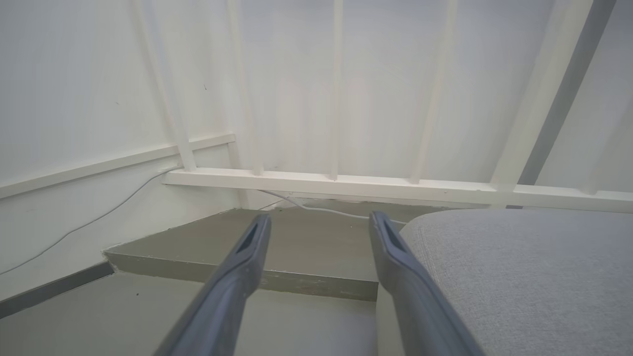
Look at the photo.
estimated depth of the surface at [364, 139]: 85.6 centimetres
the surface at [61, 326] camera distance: 57.8 centimetres
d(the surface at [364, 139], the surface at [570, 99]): 56.2 centimetres
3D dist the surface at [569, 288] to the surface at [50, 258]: 102.8 centimetres
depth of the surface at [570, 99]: 59.5 centimetres
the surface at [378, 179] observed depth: 62.9 centimetres
